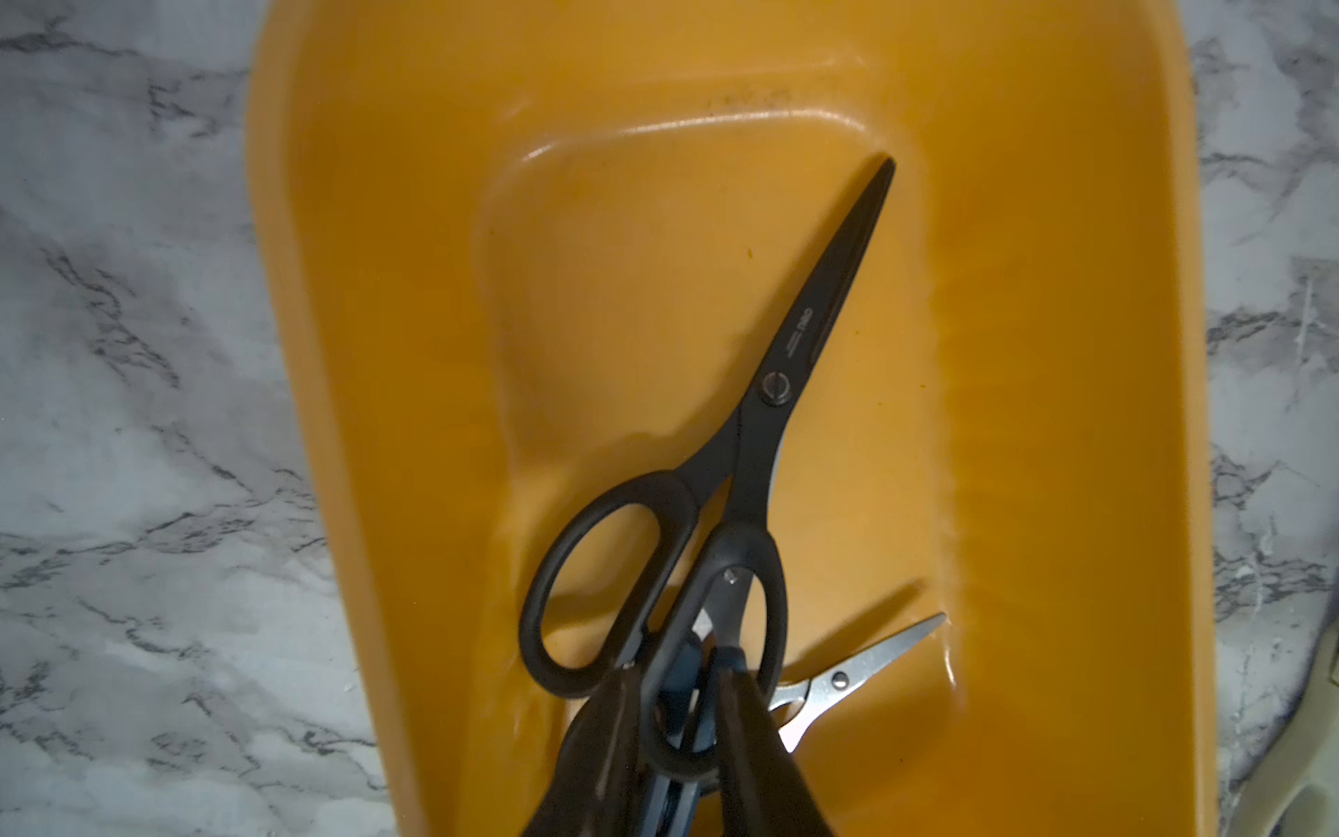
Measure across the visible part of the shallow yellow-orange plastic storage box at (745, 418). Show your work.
True size ≈ 16.7 cm
Edges: (300, 418), (1205, 418)
Size in the image = 1205 - 300 = 905 px
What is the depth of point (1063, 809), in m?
0.13
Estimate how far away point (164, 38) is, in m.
0.12
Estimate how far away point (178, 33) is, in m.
0.12
